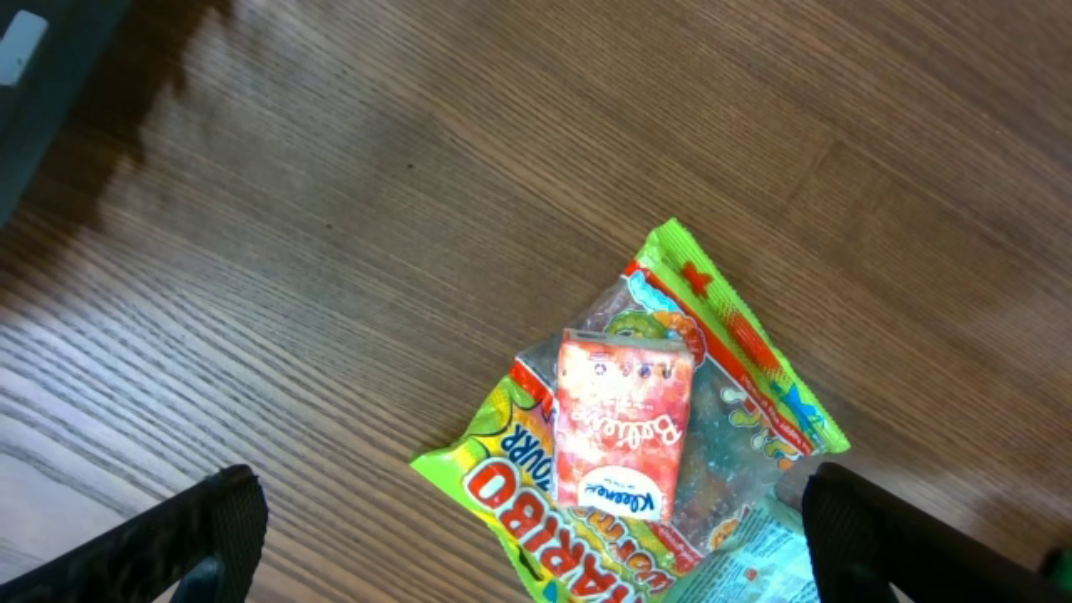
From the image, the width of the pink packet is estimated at 2.0 inches.
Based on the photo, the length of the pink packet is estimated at 2.8 inches.
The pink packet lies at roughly 8.2 inches from the camera.
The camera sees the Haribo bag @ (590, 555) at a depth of 9.8 inches.
